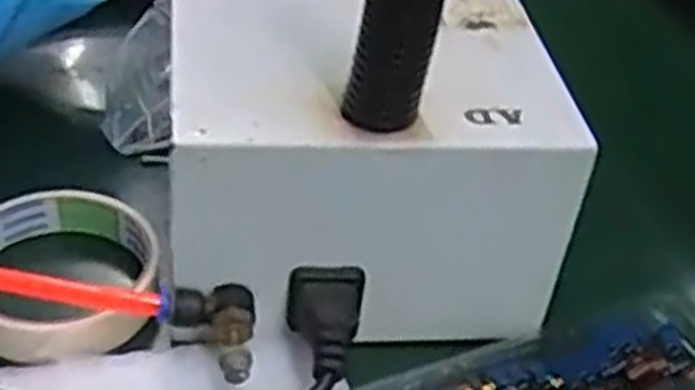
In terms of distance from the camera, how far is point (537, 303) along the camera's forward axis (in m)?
0.415

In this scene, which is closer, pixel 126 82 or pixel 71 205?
pixel 71 205

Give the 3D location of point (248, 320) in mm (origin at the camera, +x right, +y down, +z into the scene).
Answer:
(-37, 48, 378)

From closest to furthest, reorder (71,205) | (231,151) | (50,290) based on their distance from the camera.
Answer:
1. (231,151)
2. (50,290)
3. (71,205)

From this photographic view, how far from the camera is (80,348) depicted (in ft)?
1.271

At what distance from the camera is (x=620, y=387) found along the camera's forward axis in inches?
15.83

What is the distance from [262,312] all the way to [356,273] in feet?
0.135

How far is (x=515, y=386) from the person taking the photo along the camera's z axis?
0.397m

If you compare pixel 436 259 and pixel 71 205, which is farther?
pixel 71 205

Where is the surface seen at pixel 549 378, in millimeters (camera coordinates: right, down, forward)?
(79, 72, 400)

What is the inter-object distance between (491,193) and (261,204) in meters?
0.085

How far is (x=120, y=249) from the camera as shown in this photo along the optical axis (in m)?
0.459

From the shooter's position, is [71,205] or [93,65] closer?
[71,205]

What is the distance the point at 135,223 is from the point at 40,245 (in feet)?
0.174

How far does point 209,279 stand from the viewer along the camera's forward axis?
0.386m

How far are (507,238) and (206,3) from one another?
16.2 cm

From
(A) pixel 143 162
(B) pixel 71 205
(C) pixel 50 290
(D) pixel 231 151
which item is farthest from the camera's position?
(A) pixel 143 162

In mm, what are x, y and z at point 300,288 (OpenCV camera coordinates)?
(-18, 36, 385)

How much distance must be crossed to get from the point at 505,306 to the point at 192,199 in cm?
13.9

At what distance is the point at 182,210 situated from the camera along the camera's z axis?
0.361 m

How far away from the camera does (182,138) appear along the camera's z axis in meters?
0.347

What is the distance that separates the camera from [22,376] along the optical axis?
374 mm

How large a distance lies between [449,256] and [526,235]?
0.099 ft
